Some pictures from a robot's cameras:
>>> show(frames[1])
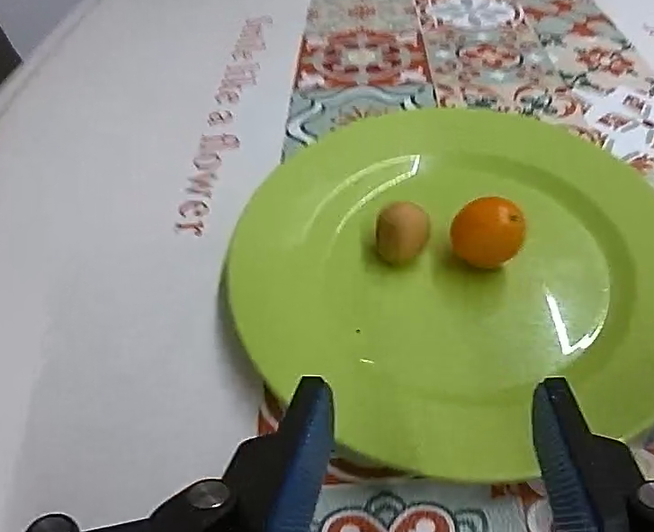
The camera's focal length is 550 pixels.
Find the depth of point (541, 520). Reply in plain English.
The scene depth at point (541, 520) is 6.9 in.
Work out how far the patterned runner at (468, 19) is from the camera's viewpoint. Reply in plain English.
The depth of the patterned runner at (468, 19) is 17.6 in.
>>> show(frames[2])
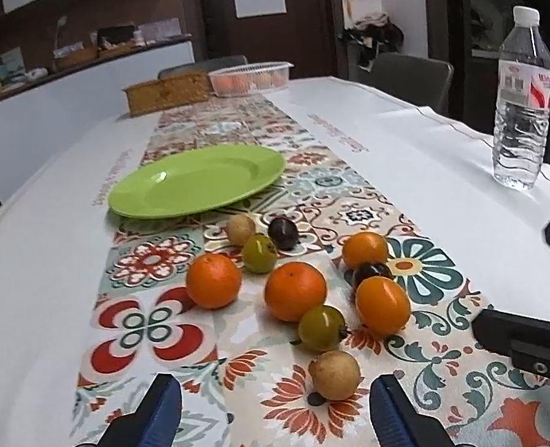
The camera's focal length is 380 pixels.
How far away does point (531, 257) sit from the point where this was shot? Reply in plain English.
The distance from the camera to point (531, 257) is 10.8 in.
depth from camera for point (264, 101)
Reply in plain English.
The estimated depth of point (264, 101) from the camera is 37.9 in.
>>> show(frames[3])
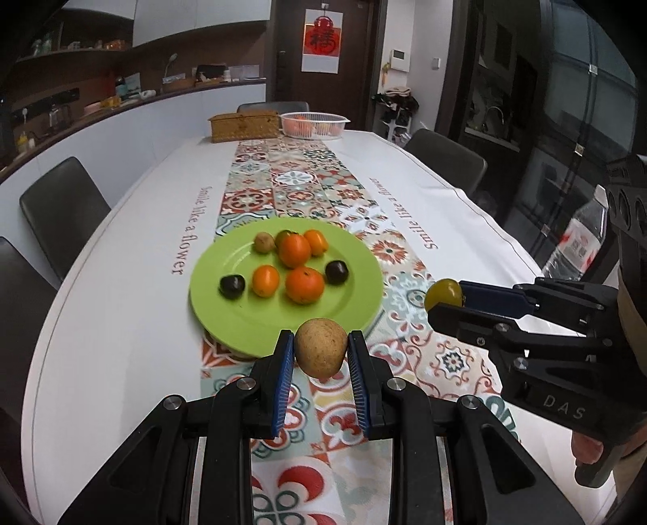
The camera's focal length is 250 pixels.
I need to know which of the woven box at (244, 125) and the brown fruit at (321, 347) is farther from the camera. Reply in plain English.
Between the woven box at (244, 125) and the brown fruit at (321, 347), the more distant from the lens is the woven box.
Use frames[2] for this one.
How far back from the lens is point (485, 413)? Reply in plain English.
The distance from the camera to point (485, 413) is 6.3 in.
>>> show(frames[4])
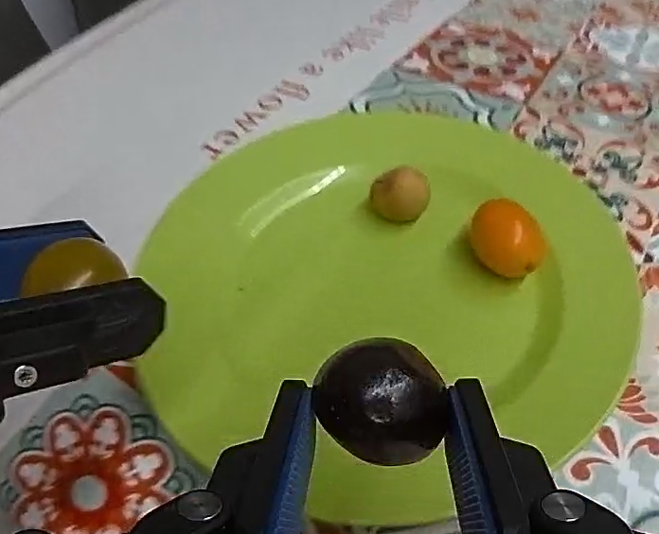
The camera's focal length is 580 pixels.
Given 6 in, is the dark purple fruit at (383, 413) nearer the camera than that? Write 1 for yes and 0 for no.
1
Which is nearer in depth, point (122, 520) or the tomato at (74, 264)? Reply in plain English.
Of point (122, 520) and the tomato at (74, 264), the one in front from the camera's view is the tomato at (74, 264).
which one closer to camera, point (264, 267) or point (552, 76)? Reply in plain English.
Of point (264, 267) and point (552, 76), the camera is closer to point (264, 267).
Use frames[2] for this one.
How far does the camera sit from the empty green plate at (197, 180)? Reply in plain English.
The empty green plate at (197, 180) lies at roughly 19.0 in from the camera.
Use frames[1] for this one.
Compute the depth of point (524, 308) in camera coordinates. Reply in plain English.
Point (524, 308) lies at roughly 9.3 in from the camera.
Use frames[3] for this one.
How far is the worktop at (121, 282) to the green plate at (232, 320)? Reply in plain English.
The real-world distance between the worktop at (121, 282) and the green plate at (232, 320) is approximately 7.9 in.
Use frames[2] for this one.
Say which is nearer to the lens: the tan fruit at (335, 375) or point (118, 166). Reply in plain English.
In the comparison between the tan fruit at (335, 375) and point (118, 166), the closer to the camera is the tan fruit at (335, 375).
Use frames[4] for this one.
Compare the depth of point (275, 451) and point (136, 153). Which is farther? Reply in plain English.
In terms of distance to the camera, between point (275, 451) and point (136, 153) the larger belongs to point (136, 153).
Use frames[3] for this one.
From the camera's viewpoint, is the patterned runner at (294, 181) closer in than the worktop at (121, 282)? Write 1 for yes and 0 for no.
0
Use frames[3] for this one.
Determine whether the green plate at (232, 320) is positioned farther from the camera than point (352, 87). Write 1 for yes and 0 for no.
0
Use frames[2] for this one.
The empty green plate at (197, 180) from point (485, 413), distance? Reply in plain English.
Measured point to point, the empty green plate at (197, 180) and point (485, 413) are 16.4 in apart.
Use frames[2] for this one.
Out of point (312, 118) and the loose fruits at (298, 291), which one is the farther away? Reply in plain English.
Comparing the loose fruits at (298, 291) and point (312, 118), the more distant object is point (312, 118).
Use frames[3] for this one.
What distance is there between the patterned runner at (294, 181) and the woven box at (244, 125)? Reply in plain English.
As the crow flies, the patterned runner at (294, 181) to the woven box at (244, 125) is 18.5 in.
